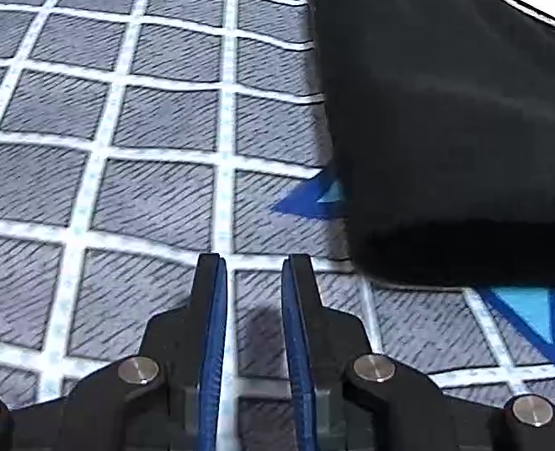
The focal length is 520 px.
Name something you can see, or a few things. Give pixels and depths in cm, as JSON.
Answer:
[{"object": "pants", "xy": [538, 135], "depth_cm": 16.7}]

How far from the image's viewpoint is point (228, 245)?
15.2cm

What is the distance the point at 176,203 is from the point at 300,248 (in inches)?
1.57

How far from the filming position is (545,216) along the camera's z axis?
0.146 metres

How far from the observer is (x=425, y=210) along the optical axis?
0.142 metres

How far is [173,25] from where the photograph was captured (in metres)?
0.212

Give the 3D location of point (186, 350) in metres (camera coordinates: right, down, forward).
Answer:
(-0.015, 0.022, 0.088)

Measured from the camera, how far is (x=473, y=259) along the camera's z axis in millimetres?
154

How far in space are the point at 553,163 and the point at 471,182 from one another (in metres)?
0.040

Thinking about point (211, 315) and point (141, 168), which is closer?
point (211, 315)

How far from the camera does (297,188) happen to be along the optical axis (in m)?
0.171

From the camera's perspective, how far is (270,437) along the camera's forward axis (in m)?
0.119

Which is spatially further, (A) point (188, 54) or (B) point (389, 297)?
(A) point (188, 54)

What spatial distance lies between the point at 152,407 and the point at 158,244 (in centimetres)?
7.6

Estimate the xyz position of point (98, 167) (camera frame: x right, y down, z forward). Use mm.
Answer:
(-57, -17, 158)

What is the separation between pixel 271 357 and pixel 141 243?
49 mm

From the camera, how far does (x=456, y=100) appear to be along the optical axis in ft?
0.559
